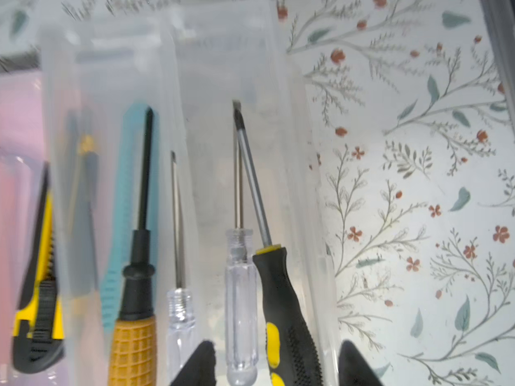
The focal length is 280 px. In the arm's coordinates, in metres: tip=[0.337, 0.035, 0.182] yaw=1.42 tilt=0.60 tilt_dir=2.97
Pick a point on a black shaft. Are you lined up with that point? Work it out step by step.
Black shaft: at (150, 113)
Where the gripper would land if it went straight down: (273, 320)
Error right in the image ~ -0.071 m
Error up in the image ~ 0.106 m
Image right, in the arm's axes = (cos(yaw), sin(yaw)) = (cos(1.42), sin(1.42)) = (0.150, 0.989)
Image up, in the arm's axes = (-sin(yaw), cos(yaw)) = (-0.989, 0.150)
Move = error right * image right + error up * image up = -0.071 * (0.150, 0.989) + 0.106 * (-0.989, 0.150) = (-0.115, -0.054) m
Target = tip + move = (0.337, 0.035) + (-0.115, -0.054) = (0.222, -0.019) m
Distance to move = sqrt((-0.115)**2 + (-0.054)**2) = 0.127 m
Lined up (within 0.02 m)? 0.127 >= 0.02, so no
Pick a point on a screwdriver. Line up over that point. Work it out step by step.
Screwdriver: at (293, 358)
Where the gripper would land if it went straight down: (273, 320)
Error right in the image ~ 0.009 m
Error up in the image ~ -0.016 m
Image right, in the arm's axes = (cos(yaw), sin(yaw)) = (cos(1.42), sin(1.42)) = (0.150, 0.989)
Image up, in the arm's axes = (-sin(yaw), cos(yaw)) = (-0.989, 0.150)
Move = error right * image right + error up * image up = 0.009 * (0.150, 0.989) + (-0.016) * (-0.989, 0.150) = (0.017, 0.007) m
Target = tip + move = (0.337, 0.035) + (0.017, 0.007) = (0.354, 0.042) m
Distance to move = sqrt(0.017**2 + 0.007**2) = 0.018 m
Lined up before the move (within 0.02 m)? 0.018 < 0.02, so yes
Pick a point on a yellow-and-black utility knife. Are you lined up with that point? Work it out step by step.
Yellow-and-black utility knife: at (37, 338)
Where the gripper would land if it went straight down: (273, 320)
Error right in the image ~ -0.142 m
Error up in the image ~ -0.018 m
Image right, in the arm's axes = (cos(yaw), sin(yaw)) = (cos(1.42), sin(1.42)) = (0.150, 0.989)
Image up, in the arm's axes = (-sin(yaw), cos(yaw)) = (-0.989, 0.150)
Move = error right * image right + error up * image up = -0.142 * (0.150, 0.989) + (-0.018) * (-0.989, 0.150) = (-0.003, -0.143) m
Target = tip + move = (0.337, 0.035) + (-0.003, -0.143) = (0.334, -0.108) m
Distance to move = sqrt((-0.003)**2 + (-0.143)**2) = 0.143 m
Lined up (within 0.02 m)? 0.143 >= 0.02, so no
